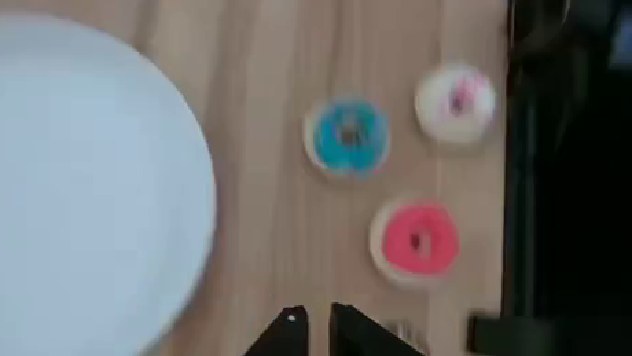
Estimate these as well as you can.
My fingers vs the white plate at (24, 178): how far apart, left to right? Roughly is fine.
Left: 14cm
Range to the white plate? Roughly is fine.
23cm
